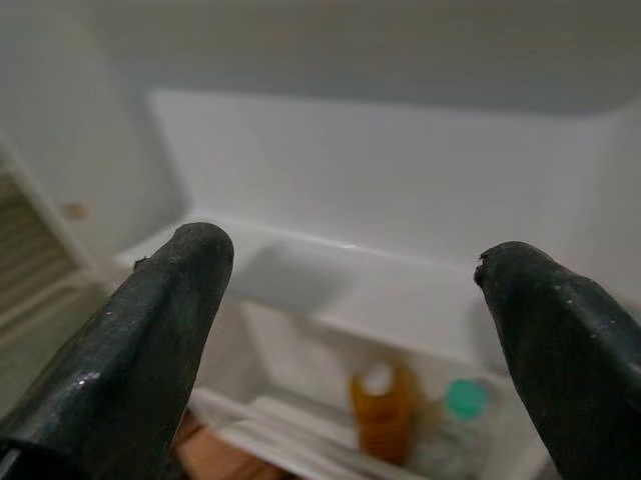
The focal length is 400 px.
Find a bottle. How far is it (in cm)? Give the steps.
Position in the image: (382, 390)
Edge pixels: (356, 417), (412, 409)
Span in pixels = √((412 - 356)² + (417 - 409)²) = 57 px
True span ≈ 5.5 cm
Distance = focal length · true span / span in pixels = 400 · 5.5 / 57 = 38.6 cm
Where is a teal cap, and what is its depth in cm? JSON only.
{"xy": [466, 397], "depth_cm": 29.9}
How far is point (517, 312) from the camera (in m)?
0.08
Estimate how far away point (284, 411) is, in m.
0.50
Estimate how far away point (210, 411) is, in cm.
45.3
